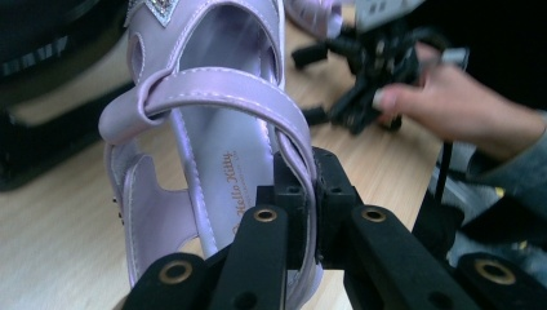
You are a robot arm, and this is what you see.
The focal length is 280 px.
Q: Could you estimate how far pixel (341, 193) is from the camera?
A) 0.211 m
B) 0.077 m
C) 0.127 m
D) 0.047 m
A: B
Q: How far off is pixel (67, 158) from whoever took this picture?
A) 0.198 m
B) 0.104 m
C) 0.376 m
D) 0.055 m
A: A
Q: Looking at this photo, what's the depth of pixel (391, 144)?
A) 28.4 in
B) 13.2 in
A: B
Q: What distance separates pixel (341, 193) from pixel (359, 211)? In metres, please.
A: 0.007 m
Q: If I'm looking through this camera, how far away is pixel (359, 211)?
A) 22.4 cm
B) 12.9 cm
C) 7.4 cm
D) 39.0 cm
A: C
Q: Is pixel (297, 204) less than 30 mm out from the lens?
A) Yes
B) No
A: B
